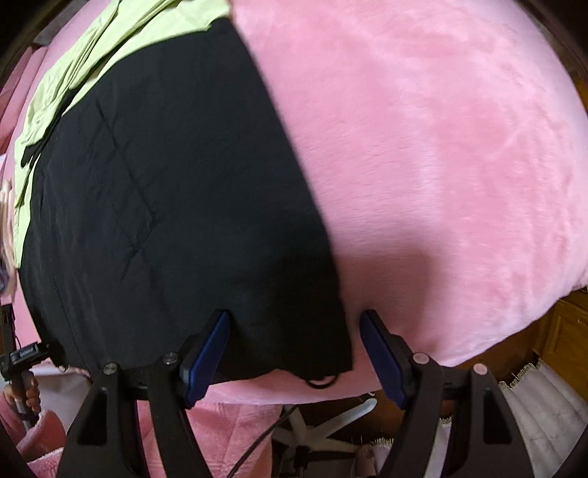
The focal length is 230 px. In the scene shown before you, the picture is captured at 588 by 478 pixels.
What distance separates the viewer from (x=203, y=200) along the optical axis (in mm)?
97

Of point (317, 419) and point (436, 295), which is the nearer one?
point (436, 295)

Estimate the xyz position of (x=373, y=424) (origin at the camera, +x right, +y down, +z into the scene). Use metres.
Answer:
(0.352, 0.773, 0.737)

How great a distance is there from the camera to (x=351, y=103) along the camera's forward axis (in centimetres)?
6.9

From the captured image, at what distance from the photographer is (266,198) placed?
9.0 cm

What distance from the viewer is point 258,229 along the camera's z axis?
3.70 inches

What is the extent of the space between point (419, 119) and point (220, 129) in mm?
84

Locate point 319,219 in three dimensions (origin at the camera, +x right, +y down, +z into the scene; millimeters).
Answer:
(10, -12, 87)

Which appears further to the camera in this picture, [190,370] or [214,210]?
[214,210]

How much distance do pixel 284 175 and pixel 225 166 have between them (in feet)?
0.091

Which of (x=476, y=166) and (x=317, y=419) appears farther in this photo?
(x=317, y=419)

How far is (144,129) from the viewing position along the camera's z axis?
94mm

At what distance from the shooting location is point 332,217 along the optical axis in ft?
0.276

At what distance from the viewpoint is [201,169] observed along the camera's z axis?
93mm

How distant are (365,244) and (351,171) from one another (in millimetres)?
28

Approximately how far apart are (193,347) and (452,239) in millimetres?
112

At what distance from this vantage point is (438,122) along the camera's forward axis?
0.064 m
